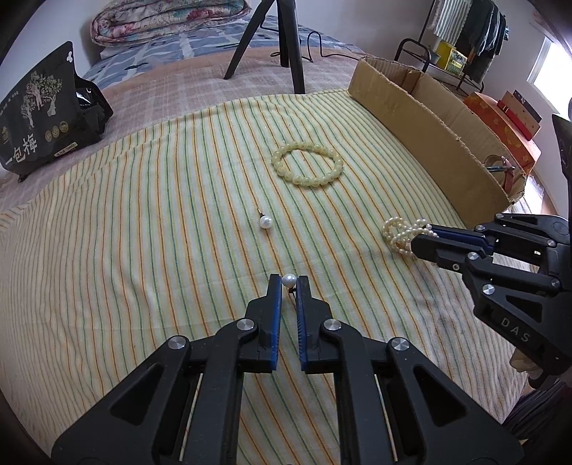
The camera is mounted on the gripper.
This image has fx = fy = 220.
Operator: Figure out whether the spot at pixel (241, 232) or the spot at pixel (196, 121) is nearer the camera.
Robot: spot at pixel (241, 232)
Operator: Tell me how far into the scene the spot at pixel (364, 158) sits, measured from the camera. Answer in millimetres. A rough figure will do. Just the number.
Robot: 200
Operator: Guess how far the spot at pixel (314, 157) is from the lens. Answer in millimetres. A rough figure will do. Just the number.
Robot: 196
